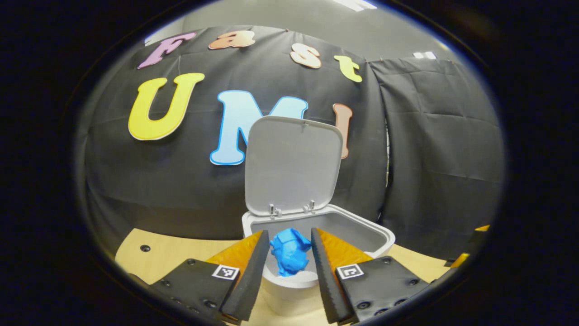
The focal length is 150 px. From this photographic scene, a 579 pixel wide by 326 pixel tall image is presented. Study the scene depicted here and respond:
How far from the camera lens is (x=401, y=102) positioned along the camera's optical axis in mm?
704

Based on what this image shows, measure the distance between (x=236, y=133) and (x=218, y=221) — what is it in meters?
0.41

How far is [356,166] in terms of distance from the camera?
78.0cm

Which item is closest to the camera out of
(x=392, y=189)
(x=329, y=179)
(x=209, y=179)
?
(x=329, y=179)

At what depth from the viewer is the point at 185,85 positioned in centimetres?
38.0

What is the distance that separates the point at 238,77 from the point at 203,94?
16.8 centimetres

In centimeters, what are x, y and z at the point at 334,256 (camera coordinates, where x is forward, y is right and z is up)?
(8.2, 3.3, -7.3)

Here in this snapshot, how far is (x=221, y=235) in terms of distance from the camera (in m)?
0.52

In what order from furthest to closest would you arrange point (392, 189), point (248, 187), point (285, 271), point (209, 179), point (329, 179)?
point (392, 189) > point (209, 179) > point (329, 179) > point (248, 187) > point (285, 271)

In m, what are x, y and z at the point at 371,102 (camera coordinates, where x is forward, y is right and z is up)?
(0.809, 0.585, 0.520)

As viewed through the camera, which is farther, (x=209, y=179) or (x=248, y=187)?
(x=209, y=179)

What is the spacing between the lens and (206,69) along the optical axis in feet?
1.33

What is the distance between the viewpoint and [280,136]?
269 mm

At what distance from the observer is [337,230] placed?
0.31 m

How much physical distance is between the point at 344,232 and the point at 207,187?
1.612 feet

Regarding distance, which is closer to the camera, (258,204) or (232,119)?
(258,204)

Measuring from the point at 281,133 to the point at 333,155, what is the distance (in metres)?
0.14

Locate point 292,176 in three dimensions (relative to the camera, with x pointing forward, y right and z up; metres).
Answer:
(0.300, 0.008, -0.023)

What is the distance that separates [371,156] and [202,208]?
93.6 centimetres

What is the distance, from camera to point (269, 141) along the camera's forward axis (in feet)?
0.86

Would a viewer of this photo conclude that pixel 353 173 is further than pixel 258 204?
Yes

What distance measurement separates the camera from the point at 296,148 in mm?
288

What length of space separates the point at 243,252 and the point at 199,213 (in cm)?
51.9
